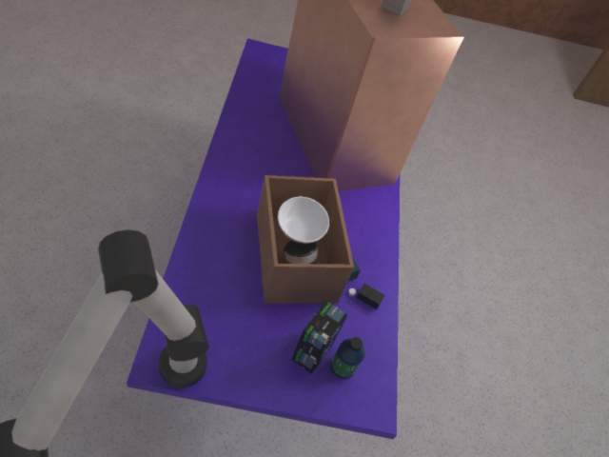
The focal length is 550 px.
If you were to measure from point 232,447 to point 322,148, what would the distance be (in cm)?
103.5

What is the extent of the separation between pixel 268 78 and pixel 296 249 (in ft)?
2.879

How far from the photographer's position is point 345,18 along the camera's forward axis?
1436 mm

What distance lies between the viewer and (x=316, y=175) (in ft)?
5.803

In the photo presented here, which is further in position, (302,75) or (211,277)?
(302,75)

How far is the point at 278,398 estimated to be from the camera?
1.295m

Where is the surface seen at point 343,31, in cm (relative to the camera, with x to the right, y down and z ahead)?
(10.4, -51.8, 145.6)

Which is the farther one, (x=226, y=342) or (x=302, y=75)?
(x=302, y=75)

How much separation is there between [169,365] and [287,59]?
1.096 metres

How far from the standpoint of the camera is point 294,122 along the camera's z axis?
6.183 ft

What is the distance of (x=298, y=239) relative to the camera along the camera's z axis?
1.466 meters

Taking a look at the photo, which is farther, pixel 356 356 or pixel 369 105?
pixel 369 105

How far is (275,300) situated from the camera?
144.3cm

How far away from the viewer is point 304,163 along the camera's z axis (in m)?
1.809

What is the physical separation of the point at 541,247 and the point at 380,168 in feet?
4.595

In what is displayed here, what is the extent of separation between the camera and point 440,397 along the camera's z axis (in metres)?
2.118

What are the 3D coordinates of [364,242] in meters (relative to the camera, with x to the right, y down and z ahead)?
(0.180, 0.041, 1.648)
